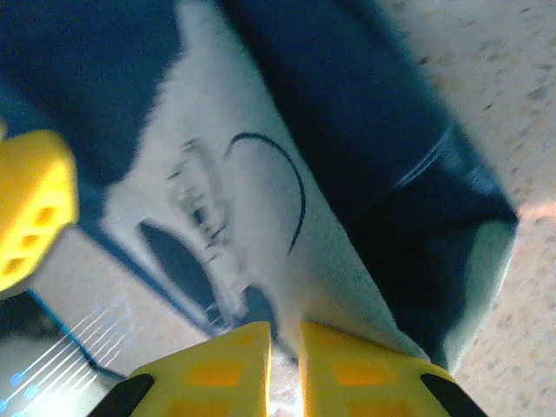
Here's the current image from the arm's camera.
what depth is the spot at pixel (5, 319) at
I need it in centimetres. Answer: 58.1 centimetres
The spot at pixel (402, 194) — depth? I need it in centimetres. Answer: 11.5 centimetres
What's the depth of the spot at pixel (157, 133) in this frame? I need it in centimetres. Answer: 13.9 centimetres
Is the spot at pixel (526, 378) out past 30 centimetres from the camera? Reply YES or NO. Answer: NO
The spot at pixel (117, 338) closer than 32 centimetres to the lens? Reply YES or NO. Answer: NO
